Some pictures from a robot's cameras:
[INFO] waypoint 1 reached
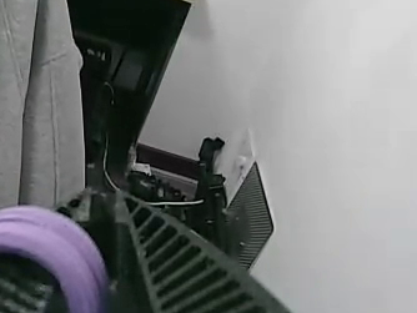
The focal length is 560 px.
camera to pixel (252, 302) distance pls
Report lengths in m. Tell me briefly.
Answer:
0.100 m, roughly.
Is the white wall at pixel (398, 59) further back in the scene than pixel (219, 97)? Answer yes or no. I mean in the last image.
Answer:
no
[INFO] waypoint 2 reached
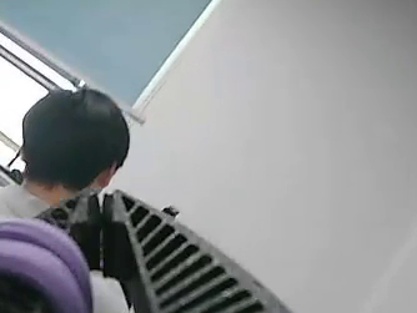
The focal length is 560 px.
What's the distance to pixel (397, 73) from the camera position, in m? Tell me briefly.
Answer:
2.233 m from the camera.
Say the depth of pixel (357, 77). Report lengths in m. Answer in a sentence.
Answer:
It's roughly 2.242 m from the lens.
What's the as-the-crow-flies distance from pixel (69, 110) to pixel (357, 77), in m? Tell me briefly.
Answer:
Around 1.571 m, point to point.
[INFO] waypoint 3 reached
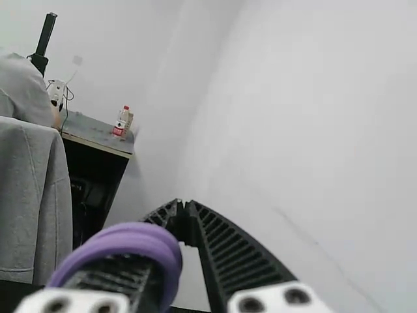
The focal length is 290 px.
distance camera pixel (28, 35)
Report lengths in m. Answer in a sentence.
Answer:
That's 1.830 m.
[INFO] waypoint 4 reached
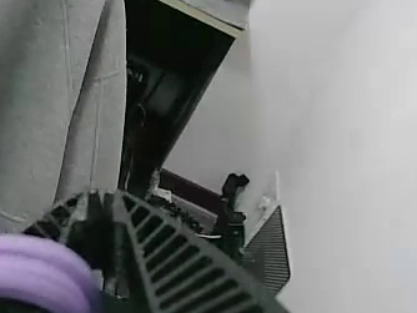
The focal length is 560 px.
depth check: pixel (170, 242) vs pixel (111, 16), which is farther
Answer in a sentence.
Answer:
Pixel (111, 16) is more distant.
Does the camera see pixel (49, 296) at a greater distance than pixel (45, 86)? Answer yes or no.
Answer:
no
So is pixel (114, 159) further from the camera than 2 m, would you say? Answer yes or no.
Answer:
no
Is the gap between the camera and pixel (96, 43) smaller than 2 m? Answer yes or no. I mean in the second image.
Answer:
no
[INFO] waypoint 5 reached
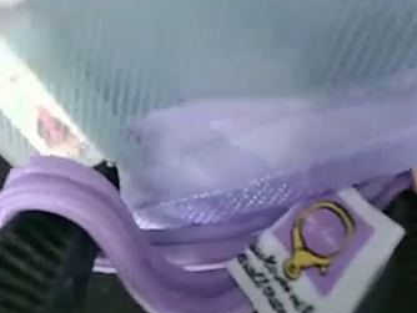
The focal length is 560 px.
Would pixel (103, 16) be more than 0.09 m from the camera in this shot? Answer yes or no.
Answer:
yes
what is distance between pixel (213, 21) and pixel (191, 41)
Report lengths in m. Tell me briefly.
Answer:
About 0.010 m apart.
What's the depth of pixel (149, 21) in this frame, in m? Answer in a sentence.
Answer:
Its depth is about 0.161 m.
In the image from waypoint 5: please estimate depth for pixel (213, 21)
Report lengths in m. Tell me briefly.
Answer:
0.157 m or so.
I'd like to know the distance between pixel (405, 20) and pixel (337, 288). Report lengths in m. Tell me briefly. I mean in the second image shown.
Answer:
About 1.083 m, straight-line.
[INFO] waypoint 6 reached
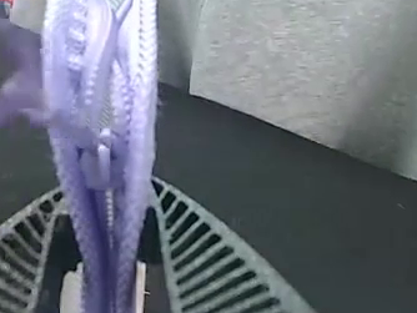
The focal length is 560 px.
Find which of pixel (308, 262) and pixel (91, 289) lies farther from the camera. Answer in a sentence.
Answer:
Pixel (308, 262) is further.
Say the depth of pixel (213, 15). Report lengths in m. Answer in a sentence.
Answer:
I'd estimate 0.532 m.
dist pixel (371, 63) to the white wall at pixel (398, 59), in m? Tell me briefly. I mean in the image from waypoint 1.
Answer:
About 0.096 m, straight-line.
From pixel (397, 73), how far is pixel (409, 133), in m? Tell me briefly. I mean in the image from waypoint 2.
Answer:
0.243 m or so.
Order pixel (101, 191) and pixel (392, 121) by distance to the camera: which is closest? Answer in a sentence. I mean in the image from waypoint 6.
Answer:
Pixel (101, 191) is the nearer one.
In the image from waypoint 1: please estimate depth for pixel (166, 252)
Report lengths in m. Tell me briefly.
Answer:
About 0.113 m from the camera.
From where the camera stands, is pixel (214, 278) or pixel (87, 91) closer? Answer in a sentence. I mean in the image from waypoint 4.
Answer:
Pretty sure it's pixel (214, 278).
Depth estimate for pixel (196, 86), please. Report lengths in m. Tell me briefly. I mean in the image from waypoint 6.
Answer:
Looks like 0.546 m.
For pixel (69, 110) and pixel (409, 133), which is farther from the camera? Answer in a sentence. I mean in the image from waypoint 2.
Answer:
Pixel (409, 133) is more distant.
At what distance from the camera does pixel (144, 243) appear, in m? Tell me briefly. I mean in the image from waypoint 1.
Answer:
Somewhere near 0.117 m.
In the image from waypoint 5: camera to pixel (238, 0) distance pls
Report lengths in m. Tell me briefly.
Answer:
About 0.151 m.
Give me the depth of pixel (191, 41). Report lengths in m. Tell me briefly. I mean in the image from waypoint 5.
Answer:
Close to 0.162 m.
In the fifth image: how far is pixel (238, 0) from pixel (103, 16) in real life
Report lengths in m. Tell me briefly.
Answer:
Best guess: 0.042 m.
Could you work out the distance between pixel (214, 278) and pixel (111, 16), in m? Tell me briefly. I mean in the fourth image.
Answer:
Best guess: 0.600 m.
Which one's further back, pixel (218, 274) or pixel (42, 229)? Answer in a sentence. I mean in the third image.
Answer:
Pixel (42, 229) is farther.
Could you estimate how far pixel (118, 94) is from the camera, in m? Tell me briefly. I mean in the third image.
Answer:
Looks like 2.006 m.
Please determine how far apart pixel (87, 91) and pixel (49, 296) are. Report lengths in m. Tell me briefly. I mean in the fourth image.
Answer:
Looks like 0.605 m.
